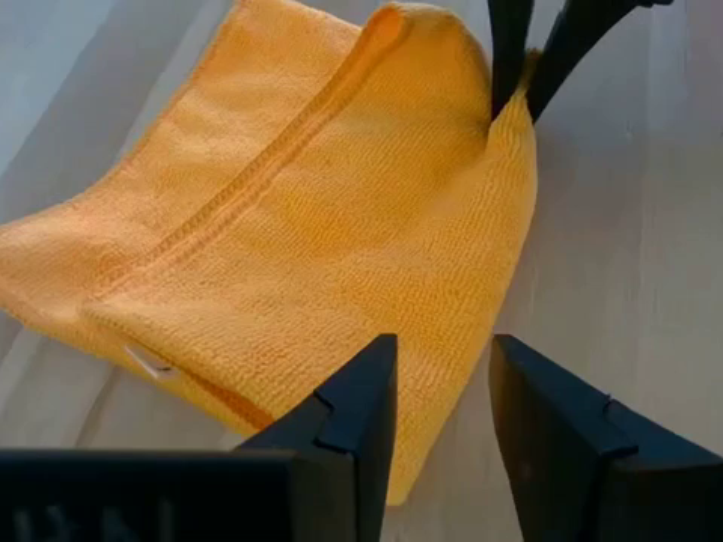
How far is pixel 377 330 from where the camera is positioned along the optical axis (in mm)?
175

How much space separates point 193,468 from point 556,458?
0.180ft

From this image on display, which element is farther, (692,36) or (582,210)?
(692,36)

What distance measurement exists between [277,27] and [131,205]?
113 millimetres

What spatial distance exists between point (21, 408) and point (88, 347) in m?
0.036

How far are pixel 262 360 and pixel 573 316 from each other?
0.118 m

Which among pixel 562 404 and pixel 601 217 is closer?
pixel 562 404

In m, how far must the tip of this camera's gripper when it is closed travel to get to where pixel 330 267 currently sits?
0.092

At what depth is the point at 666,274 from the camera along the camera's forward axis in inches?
7.36

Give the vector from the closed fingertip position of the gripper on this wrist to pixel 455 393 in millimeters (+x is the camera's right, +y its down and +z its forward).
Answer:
(13, 22, 55)

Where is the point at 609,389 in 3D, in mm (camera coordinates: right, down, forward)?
(92, 44, 172)

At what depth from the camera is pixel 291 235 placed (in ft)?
0.656

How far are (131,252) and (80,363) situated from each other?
47 mm

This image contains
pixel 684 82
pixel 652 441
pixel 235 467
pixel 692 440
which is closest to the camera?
pixel 235 467

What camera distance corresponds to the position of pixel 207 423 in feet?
0.600

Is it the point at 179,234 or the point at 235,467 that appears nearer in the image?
the point at 235,467

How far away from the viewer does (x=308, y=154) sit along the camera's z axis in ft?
0.703

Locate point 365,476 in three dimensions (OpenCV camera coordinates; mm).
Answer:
(1, 26, 61)

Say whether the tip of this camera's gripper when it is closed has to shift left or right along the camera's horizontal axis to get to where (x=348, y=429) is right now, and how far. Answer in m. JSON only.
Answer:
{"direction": "left", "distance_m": 0.021}

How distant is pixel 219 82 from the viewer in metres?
0.242

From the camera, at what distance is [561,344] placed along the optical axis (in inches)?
7.12

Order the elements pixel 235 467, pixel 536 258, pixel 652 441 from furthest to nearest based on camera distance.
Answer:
pixel 536 258 → pixel 652 441 → pixel 235 467

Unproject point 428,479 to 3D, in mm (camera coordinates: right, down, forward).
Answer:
(23, 72, 167)

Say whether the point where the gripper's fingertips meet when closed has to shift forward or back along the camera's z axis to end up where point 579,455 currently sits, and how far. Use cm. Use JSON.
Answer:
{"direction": "back", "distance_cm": 4.5}

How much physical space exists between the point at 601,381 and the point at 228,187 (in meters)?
0.168

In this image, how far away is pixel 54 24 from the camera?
0.283 m

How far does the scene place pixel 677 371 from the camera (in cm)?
17.2
